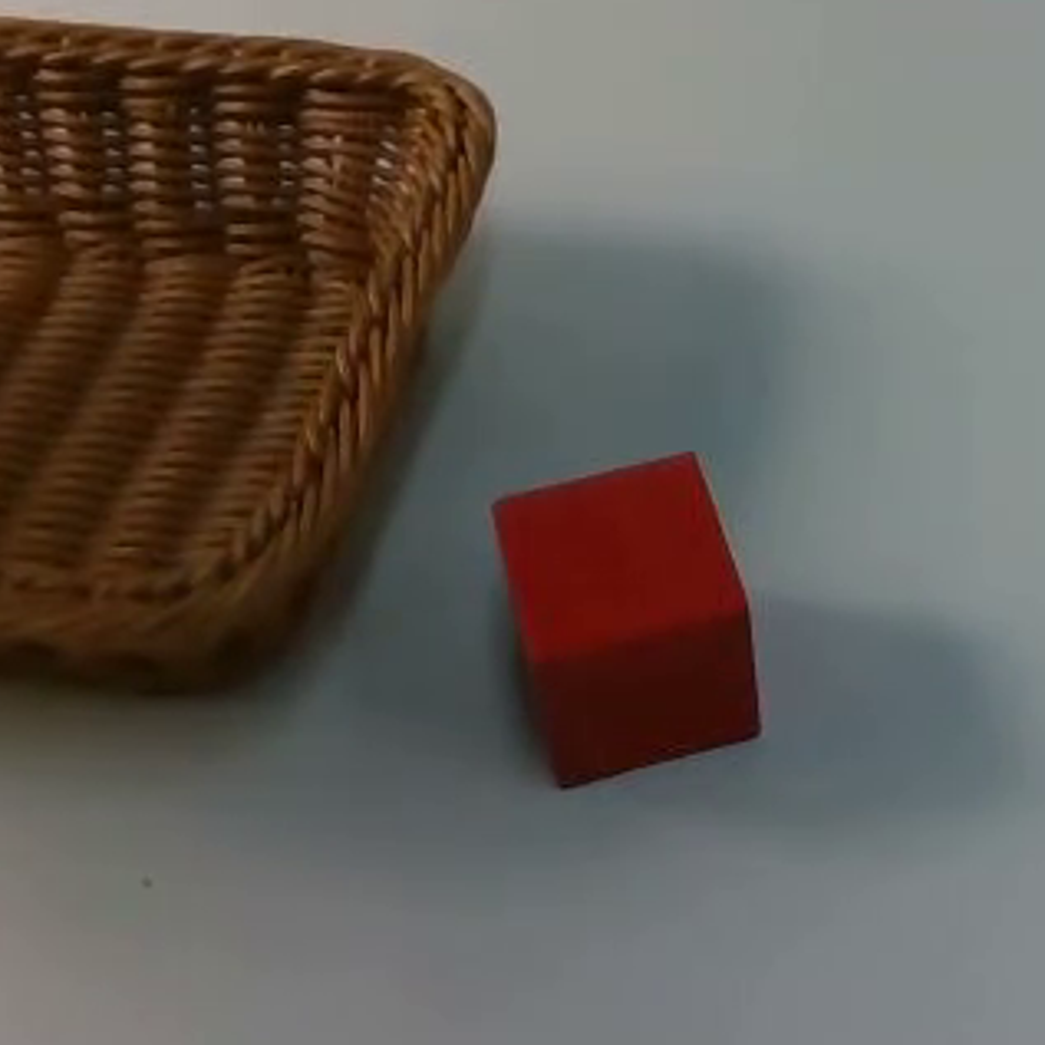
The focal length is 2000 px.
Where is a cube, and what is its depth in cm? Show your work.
Pixel: (627, 621)
Endpoints: (593, 477), (662, 759)
Apparent size = sqrt((662 - 593)**2 + (759 - 477)**2) = 290 px
Real size ~ 6.7 cm
Distance from the camera = focal length * real size / apparent size = 2000 * 6.7 / 290 = 46.2 cm
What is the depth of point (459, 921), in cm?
44.6
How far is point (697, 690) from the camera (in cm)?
45.3
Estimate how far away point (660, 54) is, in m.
0.659
